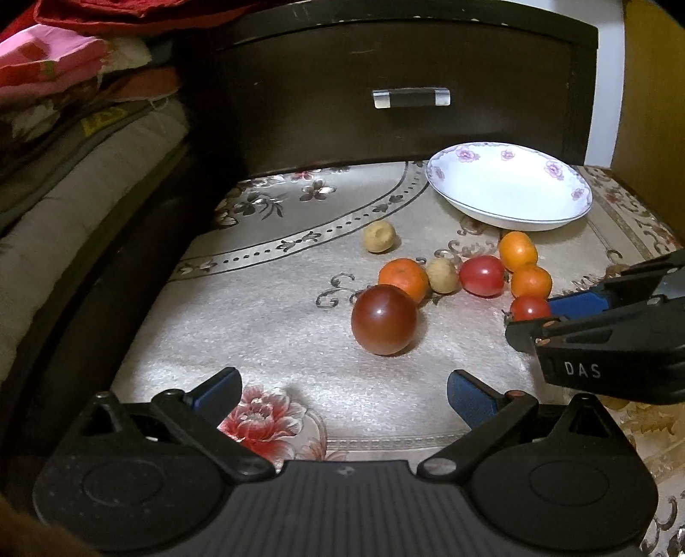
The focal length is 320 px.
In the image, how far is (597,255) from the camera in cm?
22.3

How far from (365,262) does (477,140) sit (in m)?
0.247

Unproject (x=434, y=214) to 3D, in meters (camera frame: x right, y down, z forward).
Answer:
(0.088, -0.081, 0.296)

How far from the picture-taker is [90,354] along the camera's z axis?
0.590 feet

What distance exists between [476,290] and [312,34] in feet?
1.037

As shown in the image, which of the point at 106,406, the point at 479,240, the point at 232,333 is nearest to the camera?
the point at 106,406

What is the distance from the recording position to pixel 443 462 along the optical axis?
6.0 centimetres

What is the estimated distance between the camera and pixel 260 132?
0.353 m

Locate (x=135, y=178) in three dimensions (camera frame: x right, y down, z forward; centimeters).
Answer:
(-20.9, -11.9, 25.3)

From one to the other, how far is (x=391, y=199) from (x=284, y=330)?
7.49 inches

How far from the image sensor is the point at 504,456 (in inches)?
2.28

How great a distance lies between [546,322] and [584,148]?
37.5 centimetres

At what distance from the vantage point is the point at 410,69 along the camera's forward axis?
0.290 metres

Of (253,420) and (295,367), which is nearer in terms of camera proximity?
(253,420)

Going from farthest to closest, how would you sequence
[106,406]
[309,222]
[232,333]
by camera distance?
1. [309,222]
2. [232,333]
3. [106,406]

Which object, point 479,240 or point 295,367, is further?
point 479,240

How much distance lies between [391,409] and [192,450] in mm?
126

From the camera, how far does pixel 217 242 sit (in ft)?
1.022

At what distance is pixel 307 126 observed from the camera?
34.7 cm

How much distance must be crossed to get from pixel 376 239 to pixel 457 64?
0.811ft

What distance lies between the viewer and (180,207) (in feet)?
1.051

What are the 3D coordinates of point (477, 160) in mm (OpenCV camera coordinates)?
(159, -164, 334)

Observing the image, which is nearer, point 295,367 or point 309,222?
point 295,367
